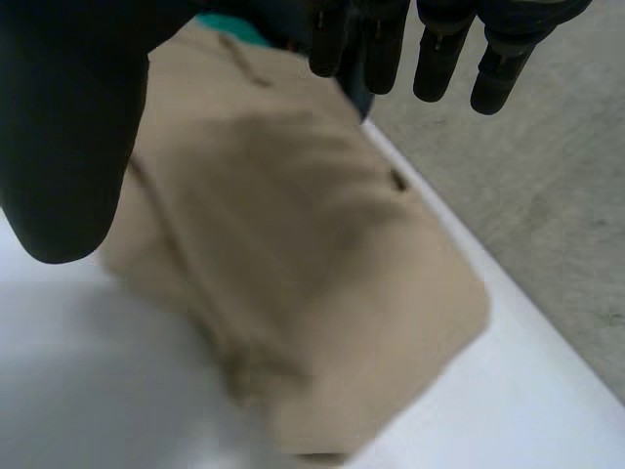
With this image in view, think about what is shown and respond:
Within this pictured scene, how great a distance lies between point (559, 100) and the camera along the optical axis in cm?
61.2

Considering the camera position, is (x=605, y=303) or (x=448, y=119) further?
(x=448, y=119)

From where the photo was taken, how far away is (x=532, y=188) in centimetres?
62.8

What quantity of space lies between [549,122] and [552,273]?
0.243 metres

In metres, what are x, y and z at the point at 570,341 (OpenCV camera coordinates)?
(0.398, 0.168, 0.580)

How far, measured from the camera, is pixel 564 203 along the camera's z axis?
0.598 m

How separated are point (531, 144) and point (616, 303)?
272 mm

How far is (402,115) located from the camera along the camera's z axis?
78.6 cm

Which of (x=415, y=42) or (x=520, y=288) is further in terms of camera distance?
(x=415, y=42)

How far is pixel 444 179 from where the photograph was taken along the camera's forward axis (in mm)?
722

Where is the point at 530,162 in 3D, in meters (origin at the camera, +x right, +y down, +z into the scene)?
(0.366, -0.113, 0.631)

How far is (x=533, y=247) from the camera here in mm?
621

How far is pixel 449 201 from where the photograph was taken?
713mm

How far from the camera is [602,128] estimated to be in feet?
1.884

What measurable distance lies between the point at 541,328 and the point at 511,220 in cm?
19.4

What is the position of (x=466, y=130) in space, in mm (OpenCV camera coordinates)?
(288, -185, 702)

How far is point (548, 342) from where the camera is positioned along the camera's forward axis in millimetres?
509

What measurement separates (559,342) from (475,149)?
34.5 cm

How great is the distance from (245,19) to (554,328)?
2.002 feet

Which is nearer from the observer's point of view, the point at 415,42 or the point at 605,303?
the point at 605,303

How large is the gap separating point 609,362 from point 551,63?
472mm
